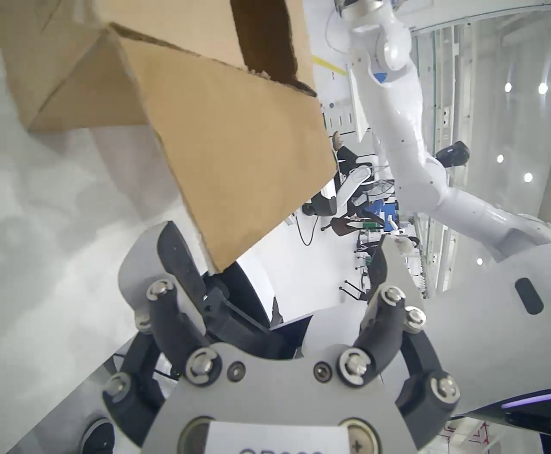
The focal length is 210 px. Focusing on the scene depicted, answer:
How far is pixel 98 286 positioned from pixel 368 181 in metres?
2.133

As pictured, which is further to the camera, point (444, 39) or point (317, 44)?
point (444, 39)

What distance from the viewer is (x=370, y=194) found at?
8.278ft

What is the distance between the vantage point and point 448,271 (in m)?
5.935

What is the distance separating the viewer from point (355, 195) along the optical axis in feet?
8.003

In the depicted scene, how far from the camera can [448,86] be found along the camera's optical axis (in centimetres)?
639.0

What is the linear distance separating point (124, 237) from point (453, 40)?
983.1 centimetres

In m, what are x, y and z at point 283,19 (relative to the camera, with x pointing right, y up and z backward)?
(0.004, 0.308, -0.286)

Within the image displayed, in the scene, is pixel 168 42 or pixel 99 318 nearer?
pixel 168 42

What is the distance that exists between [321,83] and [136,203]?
11.271 ft

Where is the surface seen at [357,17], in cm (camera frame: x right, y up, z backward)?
(13.1, 36.1, -32.7)

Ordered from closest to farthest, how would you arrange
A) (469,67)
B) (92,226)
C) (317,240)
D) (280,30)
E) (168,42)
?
(168,42) < (92,226) < (280,30) < (317,240) < (469,67)

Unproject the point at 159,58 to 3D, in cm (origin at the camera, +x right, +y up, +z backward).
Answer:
(-6.4, 8.9, -10.2)

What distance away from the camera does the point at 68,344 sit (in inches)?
6.90

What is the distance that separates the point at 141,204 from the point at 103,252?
0.066 m

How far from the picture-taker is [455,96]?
6.226m

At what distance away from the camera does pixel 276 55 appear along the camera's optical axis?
0.309 metres

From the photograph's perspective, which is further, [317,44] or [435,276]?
[435,276]

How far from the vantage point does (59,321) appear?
6.77 inches

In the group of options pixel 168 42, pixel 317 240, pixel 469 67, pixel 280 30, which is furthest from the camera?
pixel 469 67

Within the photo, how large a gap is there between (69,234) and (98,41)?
17.6 centimetres

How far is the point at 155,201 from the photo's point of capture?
9.97 inches

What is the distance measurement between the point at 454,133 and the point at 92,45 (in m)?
9.309
